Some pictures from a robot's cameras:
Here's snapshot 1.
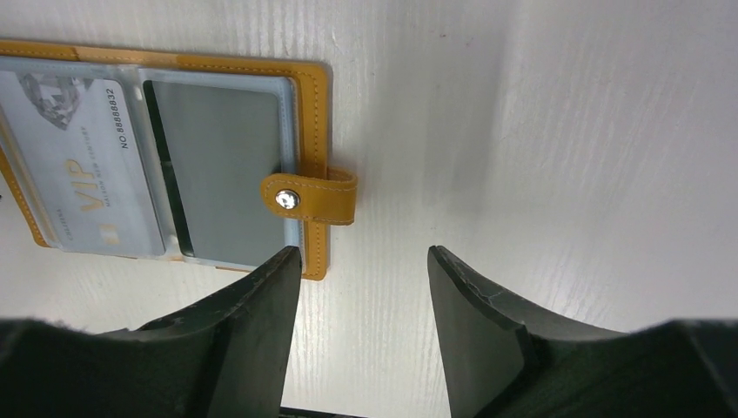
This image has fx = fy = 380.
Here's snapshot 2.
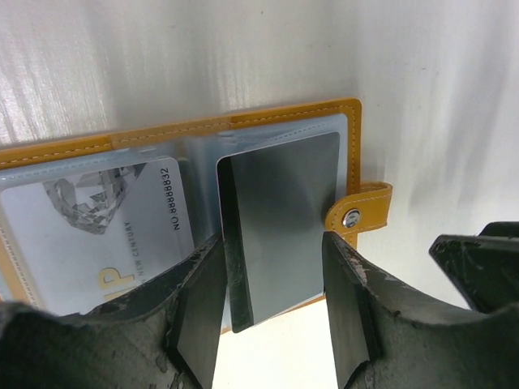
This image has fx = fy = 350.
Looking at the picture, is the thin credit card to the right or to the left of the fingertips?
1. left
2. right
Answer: 1
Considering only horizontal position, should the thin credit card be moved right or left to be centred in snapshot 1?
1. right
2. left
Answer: 1
